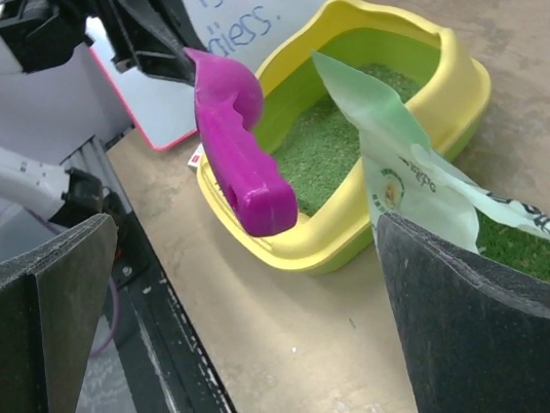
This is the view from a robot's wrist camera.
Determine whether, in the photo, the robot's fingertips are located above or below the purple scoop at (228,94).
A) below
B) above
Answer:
A
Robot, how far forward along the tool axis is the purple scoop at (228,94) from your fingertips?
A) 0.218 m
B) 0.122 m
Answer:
B
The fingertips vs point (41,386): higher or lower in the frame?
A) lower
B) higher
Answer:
B
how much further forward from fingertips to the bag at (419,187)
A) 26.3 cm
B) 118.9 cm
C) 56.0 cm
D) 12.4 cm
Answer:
D
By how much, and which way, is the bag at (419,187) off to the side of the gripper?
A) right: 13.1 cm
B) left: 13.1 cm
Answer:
A
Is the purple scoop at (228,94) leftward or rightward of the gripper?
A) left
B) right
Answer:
A
